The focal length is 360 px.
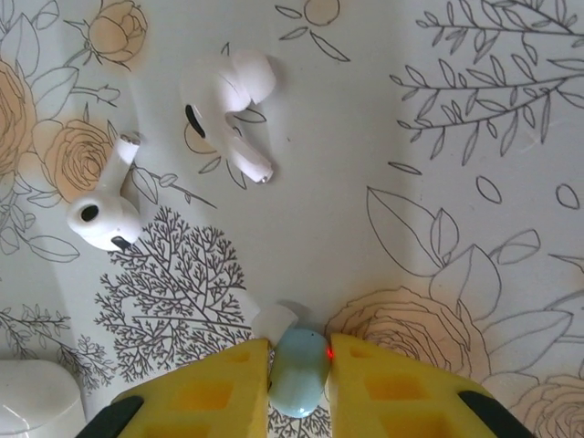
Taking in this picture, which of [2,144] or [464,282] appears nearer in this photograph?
[464,282]

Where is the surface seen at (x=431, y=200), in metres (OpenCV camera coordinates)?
(0.032, -0.004, 0.083)

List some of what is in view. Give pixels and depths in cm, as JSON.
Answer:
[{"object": "white case", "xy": [32, 401], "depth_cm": 10.4}]

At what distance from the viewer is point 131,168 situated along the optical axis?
0.340 ft

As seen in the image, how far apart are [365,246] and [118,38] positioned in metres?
0.089

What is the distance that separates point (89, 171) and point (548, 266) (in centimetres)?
12.5

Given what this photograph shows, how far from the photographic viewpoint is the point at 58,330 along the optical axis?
120mm

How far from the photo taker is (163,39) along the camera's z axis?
96mm

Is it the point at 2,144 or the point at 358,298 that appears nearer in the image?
the point at 358,298

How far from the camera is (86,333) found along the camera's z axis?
11.6cm

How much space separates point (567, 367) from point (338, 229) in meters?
0.060

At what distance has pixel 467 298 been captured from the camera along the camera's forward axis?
0.084 meters

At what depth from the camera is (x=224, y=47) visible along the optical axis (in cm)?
9.2

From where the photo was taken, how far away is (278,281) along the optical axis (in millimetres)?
96

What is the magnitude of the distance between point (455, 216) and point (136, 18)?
0.099m

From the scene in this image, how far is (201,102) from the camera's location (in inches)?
3.24

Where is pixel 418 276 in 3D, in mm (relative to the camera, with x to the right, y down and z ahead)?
(30, 14, 86)
